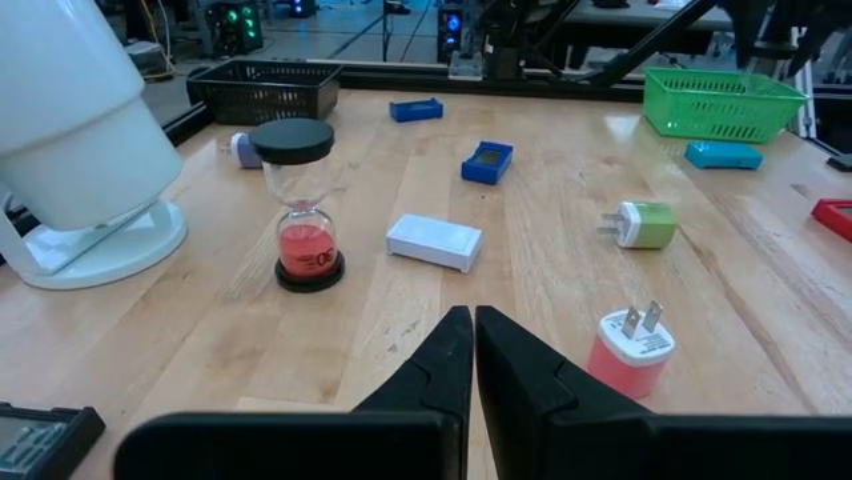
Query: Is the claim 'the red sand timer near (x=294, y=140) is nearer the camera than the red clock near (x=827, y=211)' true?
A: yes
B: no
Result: A: yes
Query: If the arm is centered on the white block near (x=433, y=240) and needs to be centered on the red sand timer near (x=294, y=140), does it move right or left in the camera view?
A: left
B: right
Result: A: left
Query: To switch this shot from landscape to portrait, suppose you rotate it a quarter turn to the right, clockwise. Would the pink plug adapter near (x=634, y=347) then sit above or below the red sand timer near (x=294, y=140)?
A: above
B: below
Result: B: below
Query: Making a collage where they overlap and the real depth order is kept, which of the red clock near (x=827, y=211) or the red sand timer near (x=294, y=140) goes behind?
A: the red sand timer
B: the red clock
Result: B: the red clock
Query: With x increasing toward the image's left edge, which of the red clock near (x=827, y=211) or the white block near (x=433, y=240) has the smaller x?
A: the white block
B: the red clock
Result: B: the red clock
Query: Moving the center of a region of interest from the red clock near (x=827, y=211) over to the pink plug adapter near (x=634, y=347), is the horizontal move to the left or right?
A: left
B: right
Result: A: left
